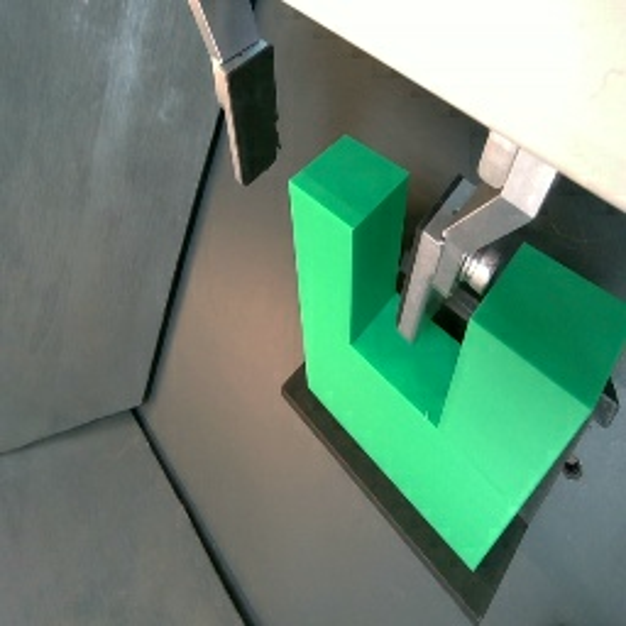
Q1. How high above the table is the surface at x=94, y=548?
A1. Its height is 55 mm.

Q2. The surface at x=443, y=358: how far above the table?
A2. Its height is 48 mm.

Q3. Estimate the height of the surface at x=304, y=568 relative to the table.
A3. It's 0 mm up.

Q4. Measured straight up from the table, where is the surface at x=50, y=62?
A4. Its height is 89 mm.

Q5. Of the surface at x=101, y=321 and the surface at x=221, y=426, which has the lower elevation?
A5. The surface at x=221, y=426 is lower.

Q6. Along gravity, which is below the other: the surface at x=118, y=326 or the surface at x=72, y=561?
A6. The surface at x=118, y=326 is lower.

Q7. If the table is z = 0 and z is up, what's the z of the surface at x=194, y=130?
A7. Its height is 18 mm.

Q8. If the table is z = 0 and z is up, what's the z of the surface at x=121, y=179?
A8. Its height is 47 mm.

